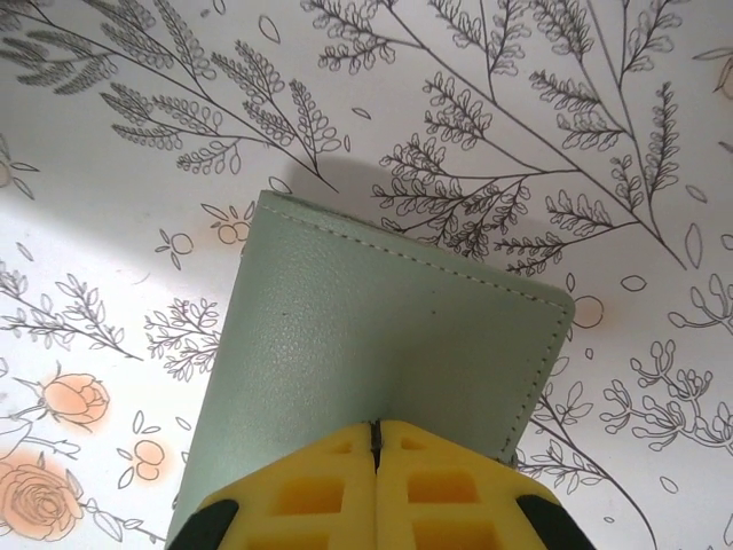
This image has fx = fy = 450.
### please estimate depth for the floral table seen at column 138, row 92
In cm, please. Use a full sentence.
From where the picture was taken, the floral table seen at column 138, row 92 is about 11.1 centimetres away.

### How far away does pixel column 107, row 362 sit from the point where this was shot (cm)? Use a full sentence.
Pixel column 107, row 362 sits 12.6 centimetres from the camera.

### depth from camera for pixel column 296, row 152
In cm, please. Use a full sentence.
The picture puts pixel column 296, row 152 at a depth of 11.2 centimetres.

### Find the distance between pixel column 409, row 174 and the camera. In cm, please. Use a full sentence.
The distance between the lens and pixel column 409, row 174 is 11.2 centimetres.

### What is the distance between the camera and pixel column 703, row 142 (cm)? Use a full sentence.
Measured from the camera, pixel column 703, row 142 is 10.8 centimetres away.

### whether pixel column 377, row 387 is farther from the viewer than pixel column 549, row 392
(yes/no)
no

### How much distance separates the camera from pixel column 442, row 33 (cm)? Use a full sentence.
The camera's distance to pixel column 442, row 33 comes out to 10.5 centimetres.

